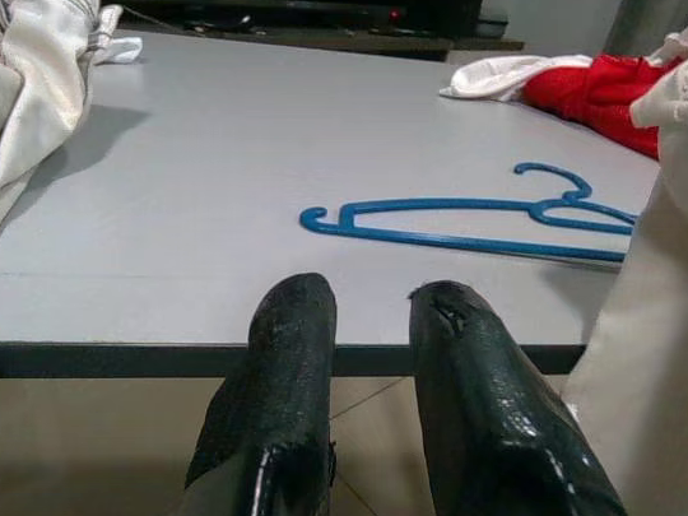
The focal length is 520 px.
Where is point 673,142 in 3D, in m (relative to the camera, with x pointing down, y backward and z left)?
(-0.038, -0.171, -0.107)

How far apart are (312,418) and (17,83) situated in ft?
0.958

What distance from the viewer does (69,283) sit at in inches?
8.22

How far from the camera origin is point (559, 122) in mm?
592

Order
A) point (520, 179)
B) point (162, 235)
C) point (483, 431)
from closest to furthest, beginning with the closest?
point (483, 431) → point (162, 235) → point (520, 179)

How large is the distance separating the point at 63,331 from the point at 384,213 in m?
0.185

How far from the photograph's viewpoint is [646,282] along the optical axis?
19.0 cm

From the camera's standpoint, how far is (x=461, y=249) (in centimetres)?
28.1

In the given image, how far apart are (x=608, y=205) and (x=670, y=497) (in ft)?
0.787

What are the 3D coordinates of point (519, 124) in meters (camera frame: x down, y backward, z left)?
(-0.143, -0.561, -0.188)

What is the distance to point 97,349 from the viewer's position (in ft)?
0.594

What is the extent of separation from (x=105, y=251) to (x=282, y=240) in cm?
8.3

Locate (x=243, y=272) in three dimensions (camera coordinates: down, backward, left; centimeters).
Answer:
(0.7, -23.3, 4.4)

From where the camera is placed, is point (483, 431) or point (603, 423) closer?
point (483, 431)

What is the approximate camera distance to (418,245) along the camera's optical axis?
0.277 metres

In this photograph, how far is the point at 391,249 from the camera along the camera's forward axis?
270mm

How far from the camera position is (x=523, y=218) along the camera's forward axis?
1.085ft

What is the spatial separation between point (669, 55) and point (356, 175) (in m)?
0.557

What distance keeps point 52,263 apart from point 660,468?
9.68 inches

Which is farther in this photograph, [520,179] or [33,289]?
[520,179]

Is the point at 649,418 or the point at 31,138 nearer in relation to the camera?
the point at 649,418

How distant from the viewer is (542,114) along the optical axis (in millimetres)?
624

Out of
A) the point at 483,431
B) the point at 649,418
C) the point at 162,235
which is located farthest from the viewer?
the point at 162,235
